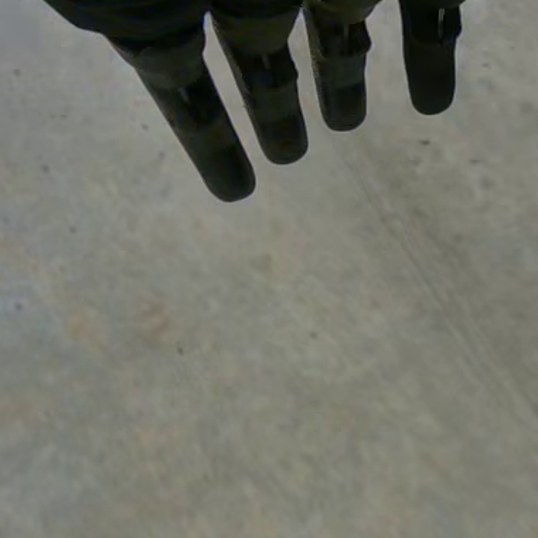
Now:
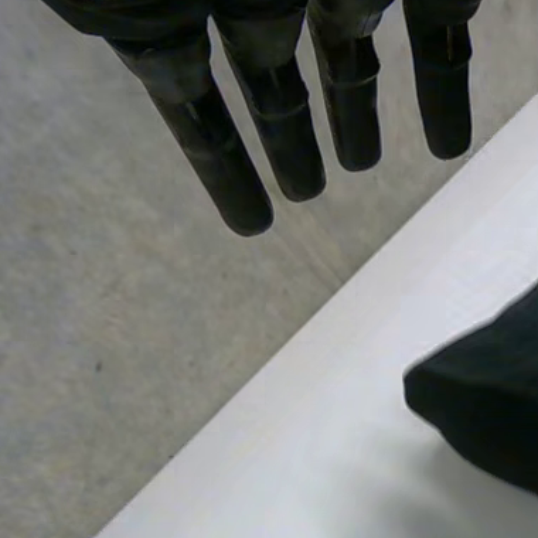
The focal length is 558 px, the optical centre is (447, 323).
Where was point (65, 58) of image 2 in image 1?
[397, 304]
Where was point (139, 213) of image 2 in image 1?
[428, 427]
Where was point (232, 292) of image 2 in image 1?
[491, 502]
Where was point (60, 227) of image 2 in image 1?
[370, 437]
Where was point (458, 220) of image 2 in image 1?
out of view
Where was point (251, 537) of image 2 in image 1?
out of view
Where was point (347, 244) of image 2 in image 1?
out of view
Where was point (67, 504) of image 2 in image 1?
out of view
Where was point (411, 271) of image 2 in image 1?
out of view
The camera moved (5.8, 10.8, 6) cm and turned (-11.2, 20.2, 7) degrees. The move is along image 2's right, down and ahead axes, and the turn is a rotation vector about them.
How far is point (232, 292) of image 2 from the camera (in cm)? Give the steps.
Match in image 1: (491, 502)
Lens distortion: small
Without the rotation = (491, 502) rotated by (11.2, -20.2, -7) degrees = (308, 396)
Disparity in y = 396 - 292 = 104 px
Pixels from centre = 396 - 323 = 73 px
Depth = (focal length * move down - pixels from centre * move ahead) / disparity = (558 * 10.8 - 73 * 6) / 104 = (6026.4 - 438) / 104 = 5588.4 / 104 = 53.7 cm
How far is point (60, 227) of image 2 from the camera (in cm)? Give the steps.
Match in image 1: (370, 437)
Lens distortion: small
Without the rotation = (370, 437) rotated by (11.2, -20.2, -7) degrees = (164, 354)
Disparity in y = 354 - 227 = 127 px
Pixels from centre = 354 - 323 = 31 px
Depth = (focal length * move down - pixels from centre * move ahead) / disparity = (558 * 10.8 - 31 * 6) / 127 = (6026.4 - 186) / 127 = 5840.4 / 127 = 46.0 cm
